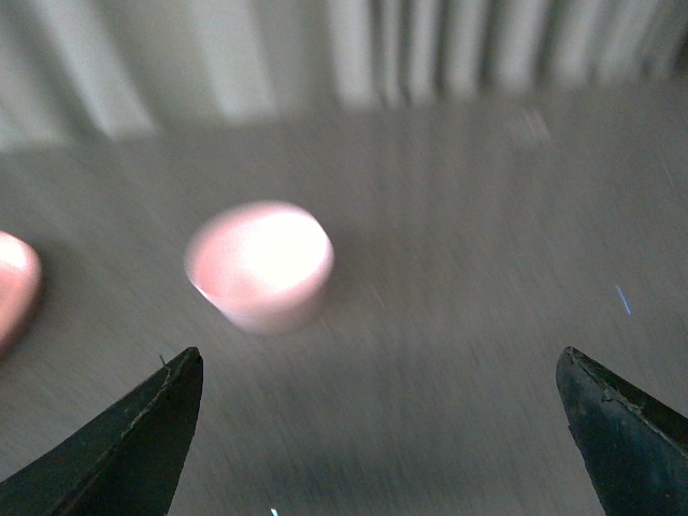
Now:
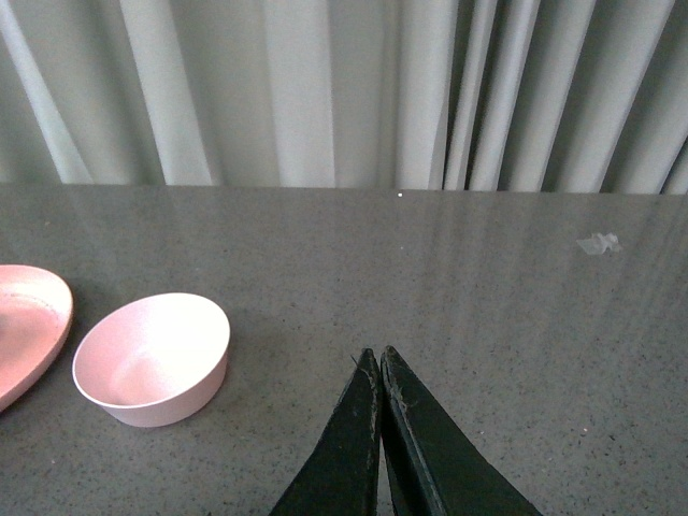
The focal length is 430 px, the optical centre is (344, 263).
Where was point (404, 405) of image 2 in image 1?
on the gripper
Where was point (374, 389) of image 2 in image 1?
on the gripper
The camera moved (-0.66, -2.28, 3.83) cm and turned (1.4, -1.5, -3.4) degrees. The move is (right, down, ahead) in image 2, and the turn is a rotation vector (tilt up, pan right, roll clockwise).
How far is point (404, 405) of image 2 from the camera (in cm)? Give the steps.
Match in image 1: it moves with the camera, so can't triangulate
Estimated depth ≈ 7.8 cm
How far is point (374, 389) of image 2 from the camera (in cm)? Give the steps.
Match in image 1: it moves with the camera, so can't triangulate
Estimated depth ≈ 8.2 cm
